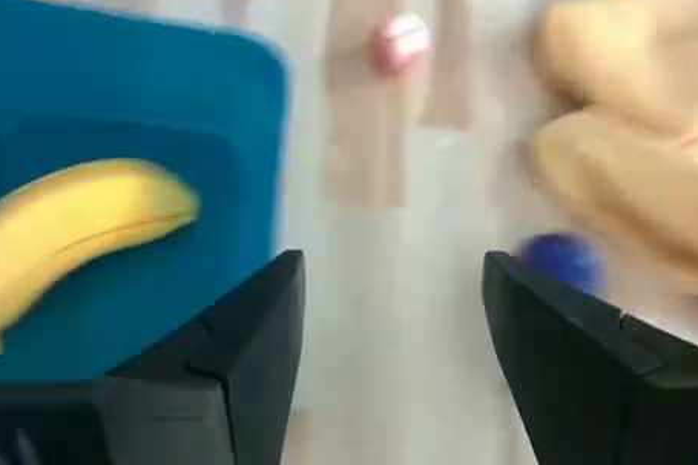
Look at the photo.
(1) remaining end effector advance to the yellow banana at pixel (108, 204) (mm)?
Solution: approximately 69 millimeters
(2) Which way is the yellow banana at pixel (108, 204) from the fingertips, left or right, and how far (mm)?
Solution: 101 millimeters to the left
